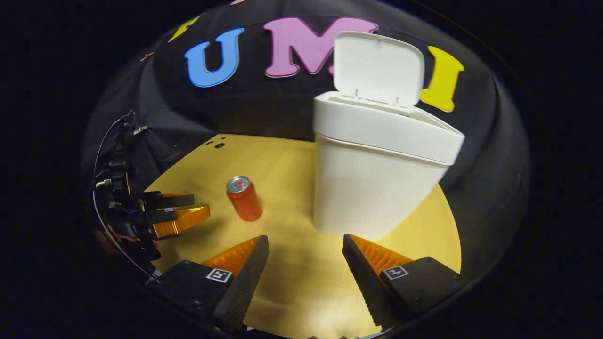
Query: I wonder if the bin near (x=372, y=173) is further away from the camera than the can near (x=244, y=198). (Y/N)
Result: N
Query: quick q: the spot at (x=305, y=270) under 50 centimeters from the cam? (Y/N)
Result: Y
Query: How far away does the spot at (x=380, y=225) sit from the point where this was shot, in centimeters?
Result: Estimated at 24.7 centimeters.
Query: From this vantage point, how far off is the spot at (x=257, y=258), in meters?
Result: That's 0.105 meters.
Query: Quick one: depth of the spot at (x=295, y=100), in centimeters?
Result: Maybe 47.6 centimeters.
